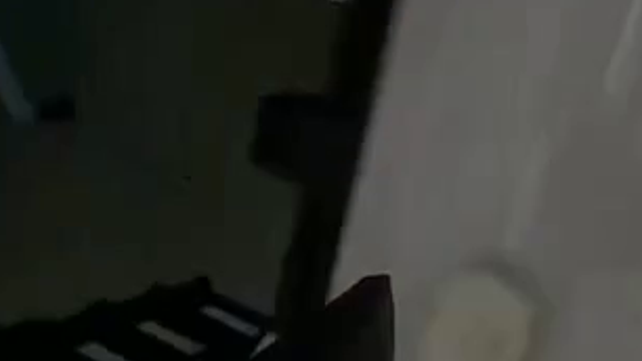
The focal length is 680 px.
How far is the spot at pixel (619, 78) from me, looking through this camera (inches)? about 6.6 inches
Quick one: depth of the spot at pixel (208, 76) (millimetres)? about 1225 millimetres
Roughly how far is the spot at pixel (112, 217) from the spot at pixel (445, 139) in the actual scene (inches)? about 50.0 inches
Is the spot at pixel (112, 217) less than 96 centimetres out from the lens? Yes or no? no
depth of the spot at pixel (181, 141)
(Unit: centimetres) about 127.6 centimetres
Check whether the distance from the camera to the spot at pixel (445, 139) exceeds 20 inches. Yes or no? no
